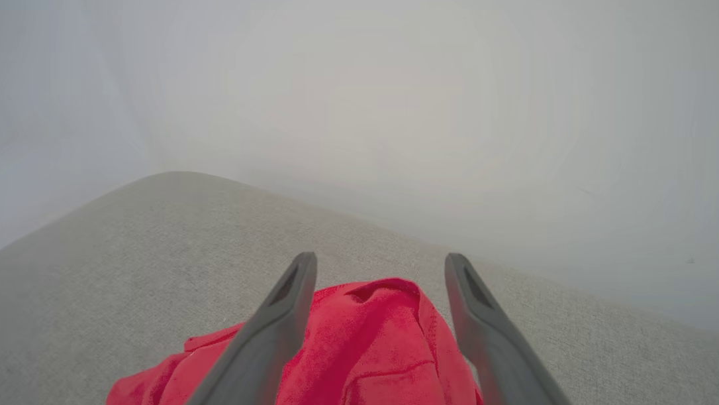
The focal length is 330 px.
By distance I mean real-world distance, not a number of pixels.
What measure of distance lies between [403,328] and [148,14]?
773 millimetres

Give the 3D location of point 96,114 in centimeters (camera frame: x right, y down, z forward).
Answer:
(-68.2, -22.8, 86.7)

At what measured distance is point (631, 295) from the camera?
45.1 cm

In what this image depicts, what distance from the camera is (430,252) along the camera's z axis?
0.372 m

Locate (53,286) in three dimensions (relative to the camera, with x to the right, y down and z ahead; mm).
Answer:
(-332, 91, 360)

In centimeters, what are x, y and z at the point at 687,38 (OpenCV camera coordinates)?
(31.4, -15.7, 28.6)

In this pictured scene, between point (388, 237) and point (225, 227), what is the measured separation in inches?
8.13

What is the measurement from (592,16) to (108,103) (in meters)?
1.065

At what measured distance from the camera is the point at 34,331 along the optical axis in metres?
0.312

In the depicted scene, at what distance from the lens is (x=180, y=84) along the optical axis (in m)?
0.724

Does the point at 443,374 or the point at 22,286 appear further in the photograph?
the point at 22,286

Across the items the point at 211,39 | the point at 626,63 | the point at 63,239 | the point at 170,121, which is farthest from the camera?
the point at 170,121

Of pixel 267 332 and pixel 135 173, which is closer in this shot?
pixel 267 332

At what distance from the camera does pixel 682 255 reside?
389mm

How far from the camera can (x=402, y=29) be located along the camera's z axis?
420 mm

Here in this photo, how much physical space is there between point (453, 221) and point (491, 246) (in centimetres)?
7.5

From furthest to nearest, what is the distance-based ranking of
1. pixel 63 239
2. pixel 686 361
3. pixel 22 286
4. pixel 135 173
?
pixel 135 173 → pixel 63 239 → pixel 22 286 → pixel 686 361

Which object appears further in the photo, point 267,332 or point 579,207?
point 579,207

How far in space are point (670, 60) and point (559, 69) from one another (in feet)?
0.330

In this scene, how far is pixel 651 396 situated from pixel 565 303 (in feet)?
0.309

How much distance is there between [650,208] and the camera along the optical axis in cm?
38.2

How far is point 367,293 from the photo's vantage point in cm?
18.2

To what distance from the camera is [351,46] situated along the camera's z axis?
470 mm
